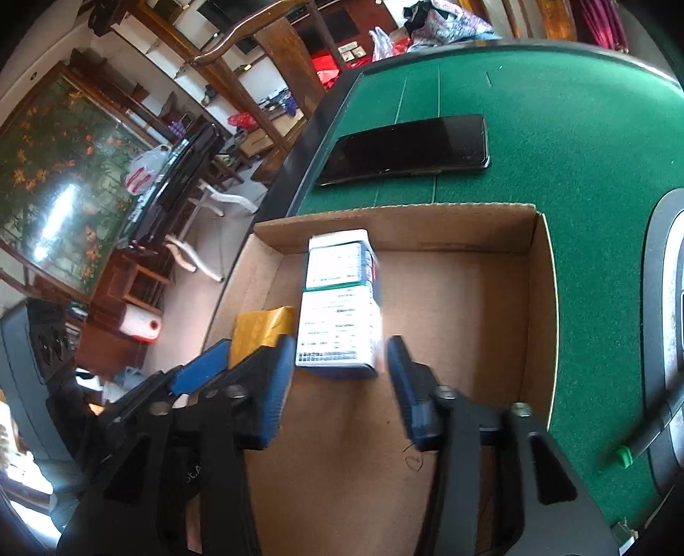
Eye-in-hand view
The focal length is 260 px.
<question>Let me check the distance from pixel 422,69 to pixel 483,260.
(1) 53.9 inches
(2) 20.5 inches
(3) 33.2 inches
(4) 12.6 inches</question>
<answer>(4)</answer>
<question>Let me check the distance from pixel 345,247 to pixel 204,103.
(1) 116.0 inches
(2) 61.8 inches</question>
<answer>(1)</answer>
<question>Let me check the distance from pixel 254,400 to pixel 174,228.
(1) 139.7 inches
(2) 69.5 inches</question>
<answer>(2)</answer>
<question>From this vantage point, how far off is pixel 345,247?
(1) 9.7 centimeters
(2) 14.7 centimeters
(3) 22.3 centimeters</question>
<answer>(2)</answer>
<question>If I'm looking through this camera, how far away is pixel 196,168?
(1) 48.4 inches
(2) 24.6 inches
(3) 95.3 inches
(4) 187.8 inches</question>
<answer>(1)</answer>
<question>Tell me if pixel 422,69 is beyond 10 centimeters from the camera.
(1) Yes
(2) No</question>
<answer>(1)</answer>
